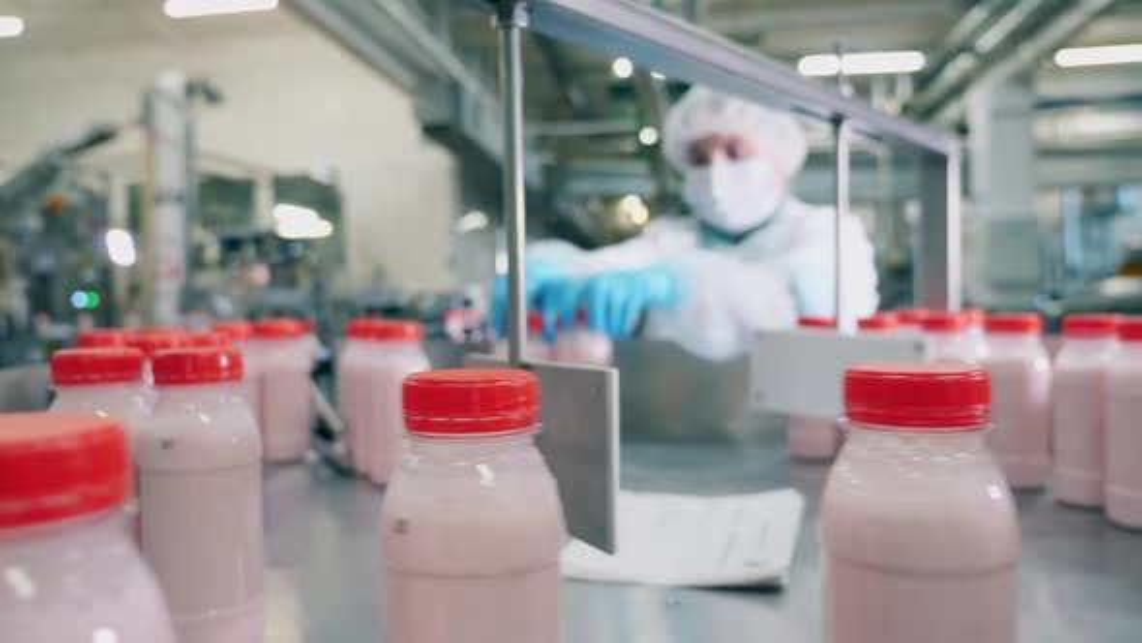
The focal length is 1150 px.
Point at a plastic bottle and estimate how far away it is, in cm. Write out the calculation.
Pixel: (1081, 409)
Opposite edges: (1075, 504), (1088, 316)
Apparent size = √((1088 − 1075)² + (504 − 316)²) = 188 px
Actual size ≈ 15.7 cm
Distance from the camera = focal length × actual size / apparent size = 1150 × 15.7 / 188 = 96.0 cm
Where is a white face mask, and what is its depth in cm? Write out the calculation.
Pixel: (734, 194)
Opposite edges: (684, 194), (784, 192)
Apparent size = √((784 − 684)² + (194 − 192)²) = 100 px
Actual size ≈ 14.6 cm
Distance from the camera = focal length × actual size / apparent size = 1150 × 14.6 / 100 = 167.9 cm
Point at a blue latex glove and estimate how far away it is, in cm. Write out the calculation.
Pixel: (614, 299)
Opposite edges: (540, 308), (682, 289)
Apparent size = √((682 − 540)² + (308 − 289)²) = 143 px
Actual size ≈ 16.4 cm
Distance from the camera = focal length × actual size / apparent size = 1150 × 16.4 / 143 = 131.9 cm
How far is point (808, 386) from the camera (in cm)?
102.1
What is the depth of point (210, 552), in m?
0.700
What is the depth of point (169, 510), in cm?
69.5
